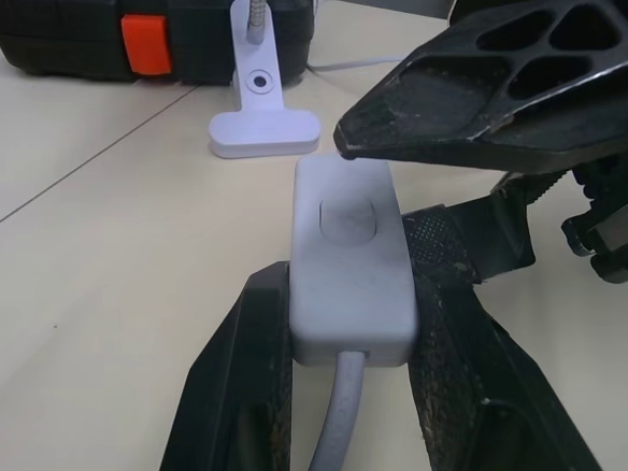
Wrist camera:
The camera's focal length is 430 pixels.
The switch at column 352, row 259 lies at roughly 8 cm from the camera.
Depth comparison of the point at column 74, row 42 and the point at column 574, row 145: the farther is the point at column 74, row 42.
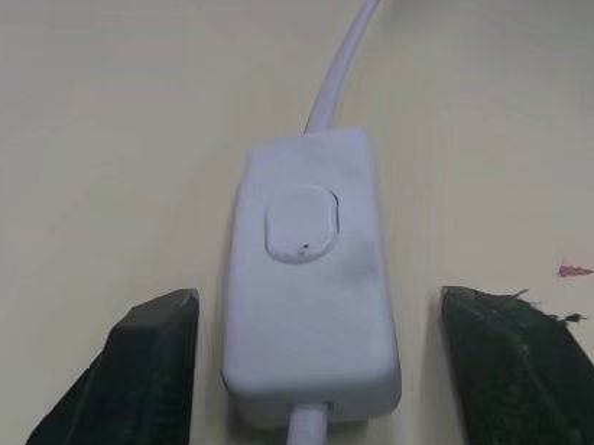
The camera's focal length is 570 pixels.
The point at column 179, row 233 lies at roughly 12 cm from the camera.
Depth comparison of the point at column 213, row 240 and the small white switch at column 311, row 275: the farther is the point at column 213, row 240.
